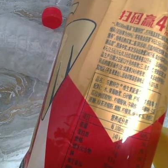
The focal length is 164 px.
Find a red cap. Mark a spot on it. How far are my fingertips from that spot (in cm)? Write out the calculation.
Where the fingertips would meet: pixel (64, 135), depth ≈ 9.3 cm
Red cap: pixel (52, 17), depth ≈ 24.4 cm
Forward = object depth - fingertip depth = 24.4 - 9.3 = 15.1 cm
Right of the fingertips ≈ -1.6 cm
Down from the fingertips ≈ -11.9 cm
Distance = sqrt(forward^2 + right^2 + down^2) = sqrt(15.1^2 + (-1.6)^2 + (-11.9)^2) = 19.3 cm
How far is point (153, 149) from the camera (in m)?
0.070
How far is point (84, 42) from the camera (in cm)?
7.5
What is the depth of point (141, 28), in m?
0.070
